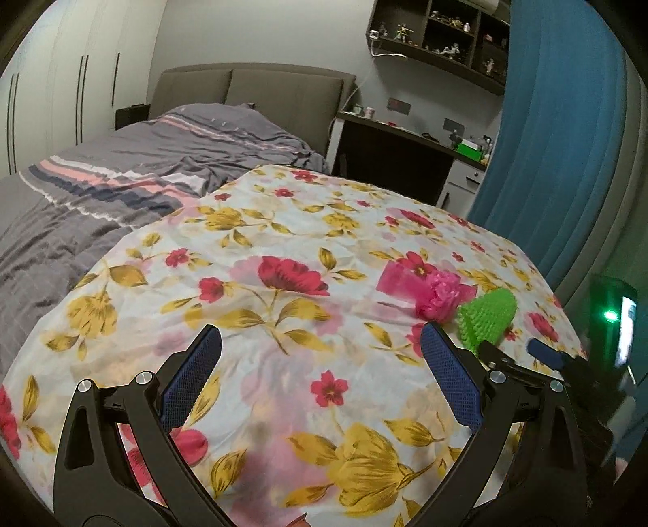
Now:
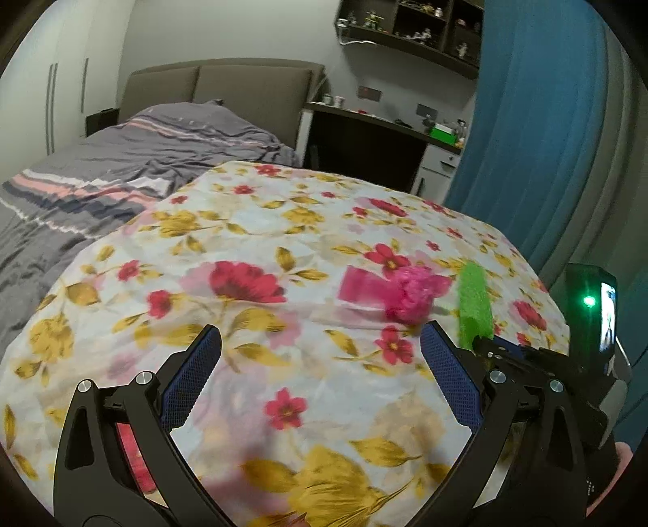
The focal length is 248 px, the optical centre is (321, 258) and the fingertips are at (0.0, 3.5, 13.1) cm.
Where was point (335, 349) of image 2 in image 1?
[372, 340]
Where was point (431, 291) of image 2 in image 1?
[457, 294]
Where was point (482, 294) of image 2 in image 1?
[499, 304]
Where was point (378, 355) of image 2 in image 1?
[409, 348]
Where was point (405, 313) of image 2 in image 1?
[433, 311]
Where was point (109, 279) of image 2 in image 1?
[156, 264]
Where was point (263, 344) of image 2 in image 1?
[310, 331]
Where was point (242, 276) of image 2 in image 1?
[289, 270]
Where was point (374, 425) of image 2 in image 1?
[405, 408]
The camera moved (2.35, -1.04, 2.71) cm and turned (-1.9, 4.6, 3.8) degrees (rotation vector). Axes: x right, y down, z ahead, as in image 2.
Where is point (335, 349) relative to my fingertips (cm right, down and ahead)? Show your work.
In image 1: (372, 340)
Lens distortion: small
With the camera's turn undone = (372, 340) rotated by (1.9, -4.6, -3.8) degrees = (356, 327)
Shift in y = 327 - 349 = -22 px
Pixels from centre = 327 - 258 = 69 px
Depth = (focal length * move down - pixels from centre * move ahead) / shift = (248 * (-1.04) - 69 * 2.71) / (-22) = (-257.92 - 186.99) / (-22) = -444.91 / (-22) = 20.2 cm
Right of the camera ~ 1.2 cm
Down from the camera ~ 7.8 cm
Offset = (right, down, depth) - fingertips = (1.2, 7.8, 20.2) - (0.0, 3.5, 13.1) = (1.2, 4.3, 7.1) cm
Is that point where the fingertips would close? no
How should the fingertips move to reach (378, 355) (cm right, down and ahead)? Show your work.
In image 1: (409, 348)
Lens distortion: small
With the camera's turn undone = (409, 348) rotated by (1.9, -4.6, -3.8) degrees = (392, 332)
Shift in y = 332 - 355 = -23 px
Pixels from centre = 332 - 258 = 74 px
Depth = (focal length * move down - pixels from centre * move ahead) / shift = (248 * (-1.04) - 74 * 2.71) / (-23) = (-257.92 - 200.54) / (-23) = -458.46 / (-23) = 19.9 cm
Right of the camera ~ 5.0 cm
Down from the camera ~ 8.5 cm
Offset = (right, down, depth) - fingertips = (5.0, 8.5, 19.9) - (0.0, 3.5, 13.1) = (5.0, 5.0, 6.8) cm
Is that point where the fingertips would close? no
